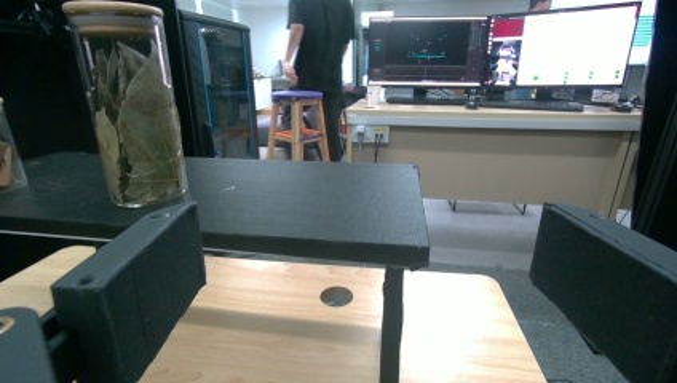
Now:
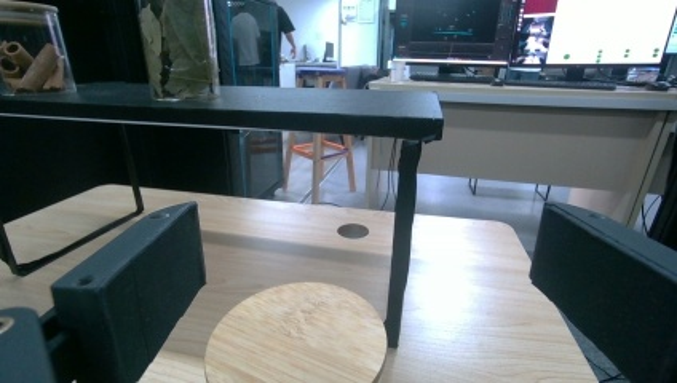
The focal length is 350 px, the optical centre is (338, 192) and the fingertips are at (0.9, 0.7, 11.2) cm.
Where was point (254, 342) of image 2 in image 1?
out of view
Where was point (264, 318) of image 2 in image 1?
out of view
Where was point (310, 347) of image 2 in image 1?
out of view
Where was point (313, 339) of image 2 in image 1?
out of view
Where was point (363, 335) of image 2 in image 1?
out of view
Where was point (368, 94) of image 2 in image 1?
[347, 181]
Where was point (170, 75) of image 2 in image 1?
[130, 181]
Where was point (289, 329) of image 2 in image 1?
out of view
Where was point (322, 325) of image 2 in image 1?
out of view
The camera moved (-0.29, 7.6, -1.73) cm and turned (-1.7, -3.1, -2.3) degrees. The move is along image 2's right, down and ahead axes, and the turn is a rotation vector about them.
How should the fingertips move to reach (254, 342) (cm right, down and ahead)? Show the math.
Match in image 1: out of view, so can't triangulate
Depth ≈ 12.1 cm
Right of the camera = (x − centre x) × depth / focal length = (254 − 338) × 12.1 / 350 = -2.9 cm
Down from the camera = (y − centre y) × depth / focal length = (342 − 192) × 12.1 / 350 = 5.2 cm
From the fingertips = (right, down, depth) − fingertips = (-2.9, 5.2, 12.1) − (0.9, 0.7, 11.2) = (-3.8, 4.5, 0.9) cm
Between the fingers? no
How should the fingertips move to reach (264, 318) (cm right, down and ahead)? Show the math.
Match in image 1: out of view, so can't triangulate
Depth ≈ 13.2 cm
Right of the camera = (x − centre x) × depth / focal length = (264 − 338) × 13.2 / 350 = -2.8 cm
Down from the camera = (y − centre y) × depth / focal length = (318 − 192) × 13.2 / 350 = 4.8 cm
From the fingertips = (right, down, depth) − fingertips = (-2.8, 4.8, 13.2) − (0.9, 0.7, 11.2) = (-3.7, 4.1, 2.0) cm
Between the fingers? no
